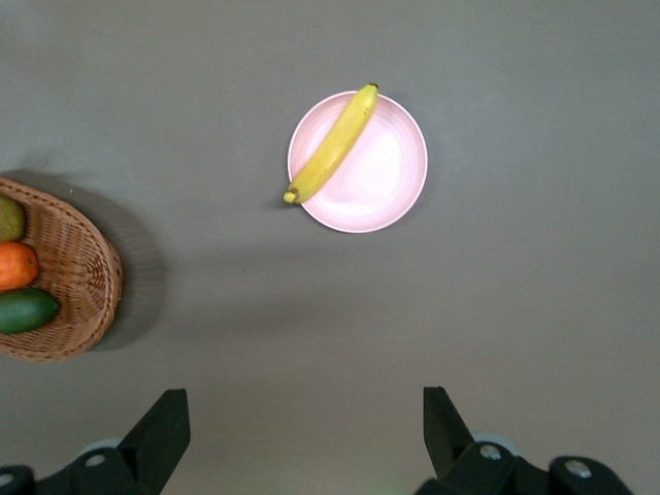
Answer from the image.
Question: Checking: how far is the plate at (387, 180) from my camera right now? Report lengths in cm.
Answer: 57.8 cm.

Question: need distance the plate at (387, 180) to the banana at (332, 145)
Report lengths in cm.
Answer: 10.1 cm.

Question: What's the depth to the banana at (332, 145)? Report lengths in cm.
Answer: 52.8 cm.

